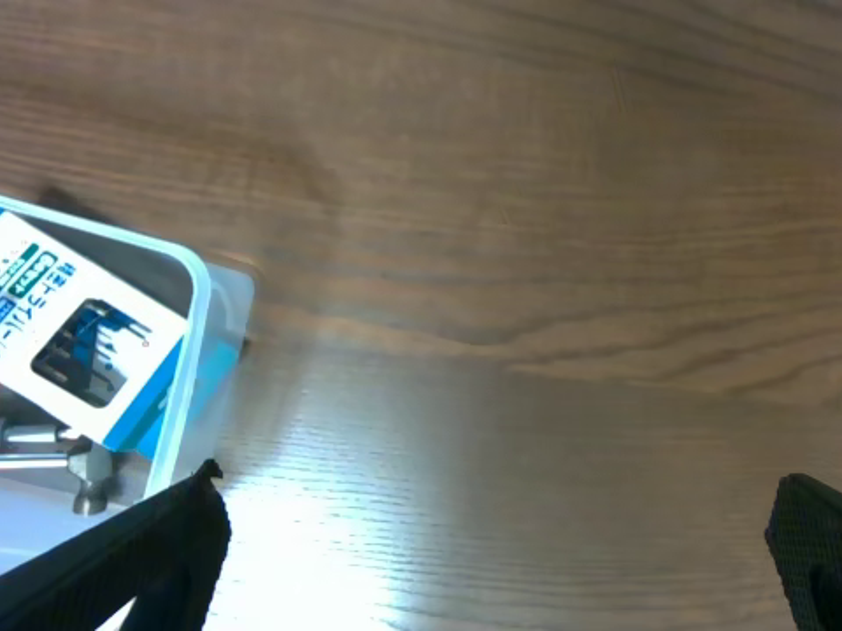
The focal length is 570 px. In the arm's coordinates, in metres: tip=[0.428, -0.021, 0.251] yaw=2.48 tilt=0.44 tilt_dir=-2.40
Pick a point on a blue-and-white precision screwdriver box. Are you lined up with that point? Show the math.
Blue-and-white precision screwdriver box: at (79, 342)
Where the gripper would land: (463, 371)
Gap right in the picture ≈ -0.209 m
Gap up in the picture ≈ 0.020 m
Picture right, in the arm's axes = (cos(yaw), sin(yaw)) = (cos(2.48), sin(2.48)) = (-0.789, 0.614)
Picture up, in the arm's axes = (-sin(yaw), cos(yaw)) = (-0.614, -0.789)
Move = gap right × picture right + gap up × picture up = -0.209 × (-0.789, 0.614) + 0.020 × (-0.614, -0.789) = (0.153, -0.144) m
Goal = tip + move = (0.428, -0.021) + (0.153, -0.144) = (0.581, -0.165) m
Length of the move = √(0.153² + (-0.144)²) = 0.210 m
Lined up (within 0.02 m)? 0.210 ≥ 0.02, so no
